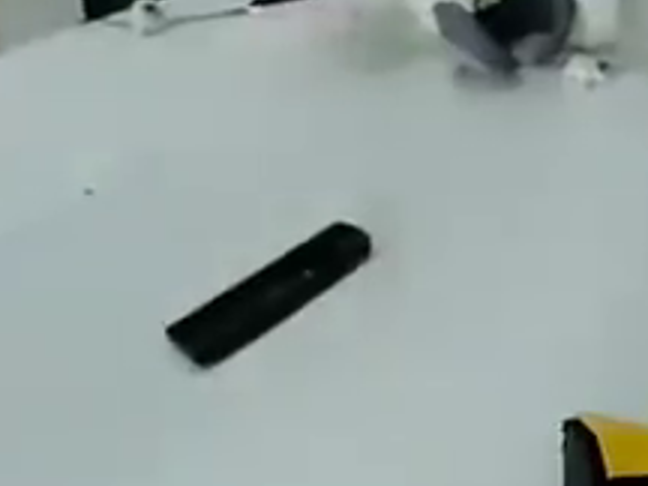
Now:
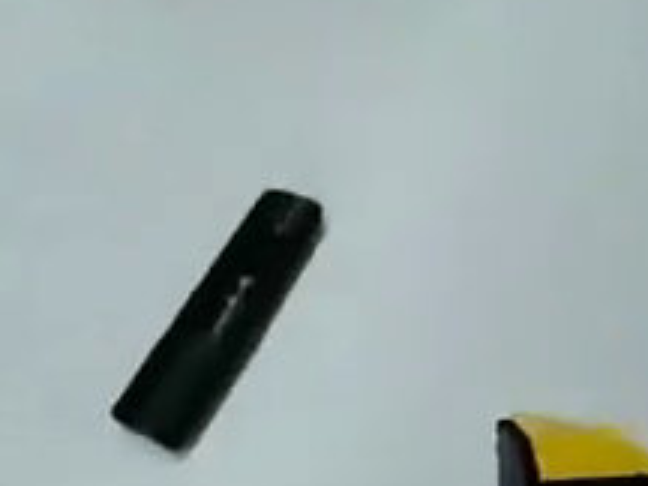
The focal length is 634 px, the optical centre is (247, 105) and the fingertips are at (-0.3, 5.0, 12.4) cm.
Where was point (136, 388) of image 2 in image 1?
[193, 318]
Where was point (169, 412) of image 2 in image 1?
[211, 340]
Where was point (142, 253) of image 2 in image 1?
[235, 246]
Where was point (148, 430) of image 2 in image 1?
[190, 349]
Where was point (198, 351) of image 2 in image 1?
[249, 306]
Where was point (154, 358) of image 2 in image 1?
[216, 303]
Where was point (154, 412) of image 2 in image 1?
[200, 338]
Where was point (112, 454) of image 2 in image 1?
[158, 364]
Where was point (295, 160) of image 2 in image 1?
[373, 211]
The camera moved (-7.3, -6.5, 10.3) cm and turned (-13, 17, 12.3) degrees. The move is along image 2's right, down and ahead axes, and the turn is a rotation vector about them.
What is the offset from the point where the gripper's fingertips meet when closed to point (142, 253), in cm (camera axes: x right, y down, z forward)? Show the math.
In image 1: (235, 246)
Lens distortion: small
Corrected for the turn = (235, 246) rotated by (13, -17, -12.3) degrees = (60, 123)
Shift in y = 123 - 253 = -130 px
Pixels from centre = 123 - 105 = 18 px
Depth = (focal length * move down - pixels from centre * move ahead) / shift = (634 * (-6.5) - 18 * 10.3) / (-130) = (-4121 - 185.4) / (-130) = -4306.4 / (-130) = 33.1 cm
Right of the camera ~ -5.6 cm
Down from the camera ~ 8.0 cm
Offset = (right, down, depth) - fingertips = (-5.6, 8.0, 33.1) - (-0.3, 5.0, 12.4) = (-5.3, 3.0, 20.7) cm
Between the fingers? no
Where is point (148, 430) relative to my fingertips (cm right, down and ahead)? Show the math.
In image 1: (190, 349)
Lens distortion: too large to triangulate
Depth ~ 24.8 cm
Right of the camera ~ -4.3 cm
Down from the camera ~ 14.1 cm
Offset = (right, down, depth) - fingertips = (-4.3, 14.1, 24.8) - (-0.3, 5.0, 12.4) = (-4.0, 9.1, 12.4) cm
Between the fingers? no
